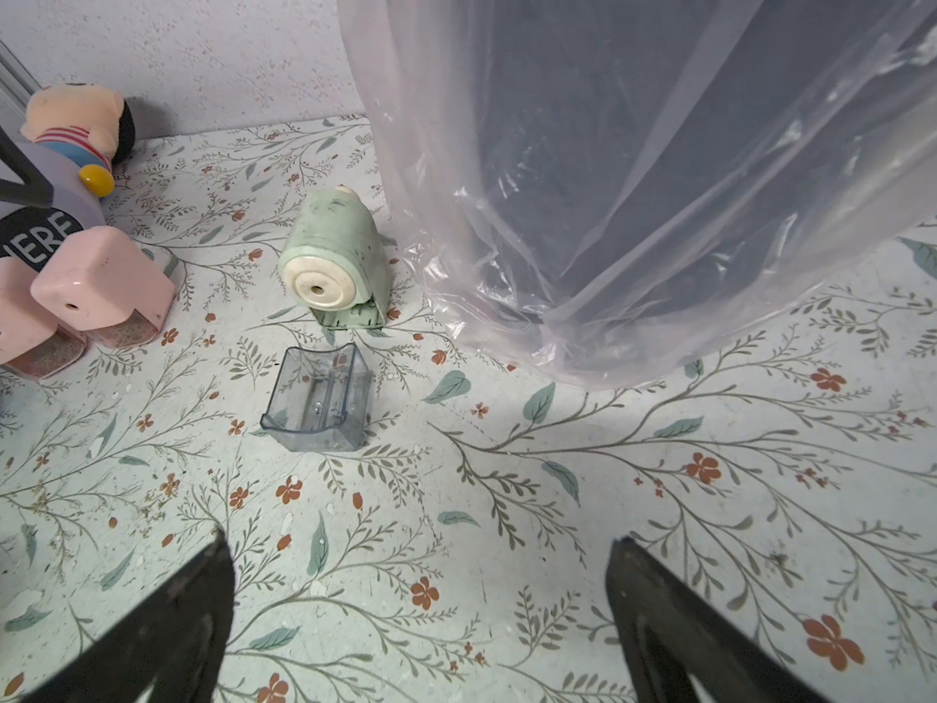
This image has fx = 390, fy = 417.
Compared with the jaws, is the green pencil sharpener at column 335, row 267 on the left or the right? left
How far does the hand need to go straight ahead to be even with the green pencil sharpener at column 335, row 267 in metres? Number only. 0.178
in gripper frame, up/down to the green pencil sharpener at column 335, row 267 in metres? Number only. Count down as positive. -0.018
